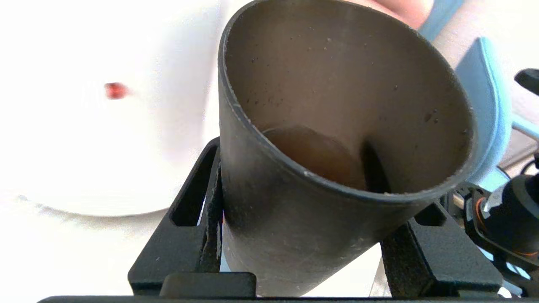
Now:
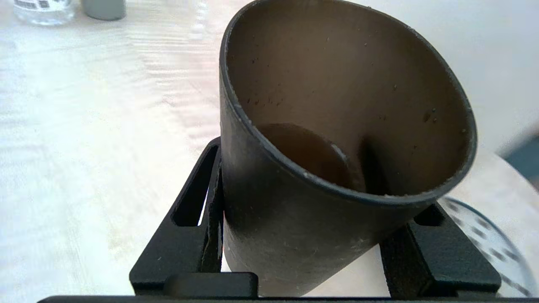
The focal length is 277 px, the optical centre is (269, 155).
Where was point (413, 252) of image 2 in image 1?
on the gripper
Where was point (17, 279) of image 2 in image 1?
out of view
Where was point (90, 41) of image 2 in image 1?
out of view
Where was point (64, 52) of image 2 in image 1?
out of view
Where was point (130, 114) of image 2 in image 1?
out of view
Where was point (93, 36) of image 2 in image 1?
out of view
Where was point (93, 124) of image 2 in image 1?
out of view
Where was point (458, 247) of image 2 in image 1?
on the gripper
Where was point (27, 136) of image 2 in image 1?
out of view
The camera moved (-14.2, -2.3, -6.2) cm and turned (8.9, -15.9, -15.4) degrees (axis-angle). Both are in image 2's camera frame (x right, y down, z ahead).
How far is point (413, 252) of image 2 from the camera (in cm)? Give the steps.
Same point in image 1: it moves with the camera, so can't triangulate
Depth by eye ~ 6.9 cm
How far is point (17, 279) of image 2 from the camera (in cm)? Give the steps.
Same point in image 1: out of view, so can't triangulate
Depth by eye ~ 20.1 cm
